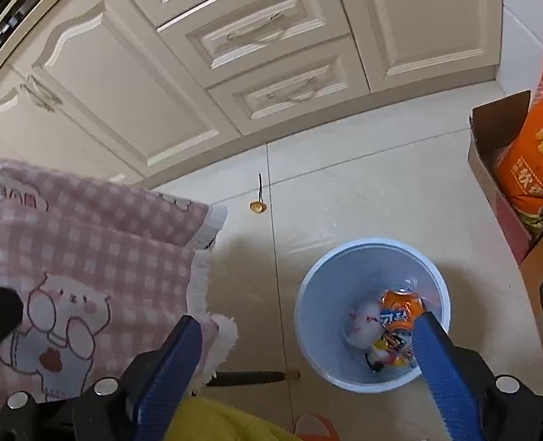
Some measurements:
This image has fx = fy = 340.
pixel 374,107 depth (m): 0.942
pixel 403,251 or pixel 142,192 farther away: pixel 403,251
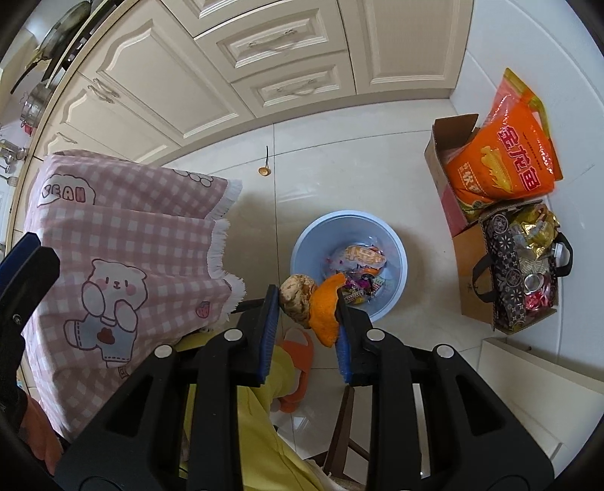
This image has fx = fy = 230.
pixel 361,247 depth (m): 0.660
pixel 398,116 or pixel 489,330 farther away: pixel 398,116
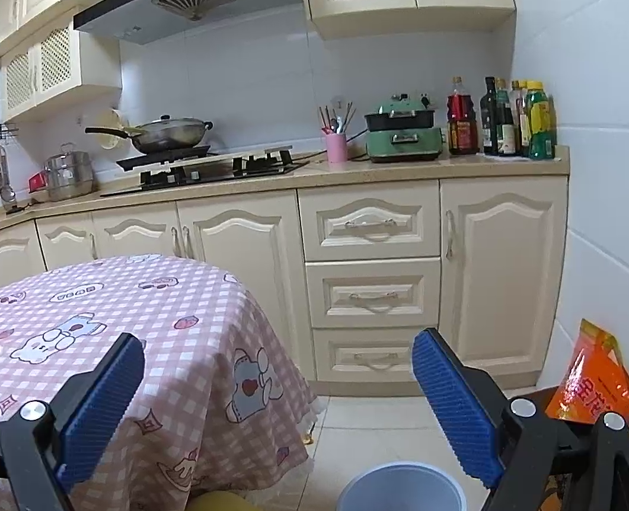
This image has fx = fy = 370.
pixel 88,183 depth (m): 1.652
pixel 350,9 or pixel 419,37 farther away: pixel 419,37
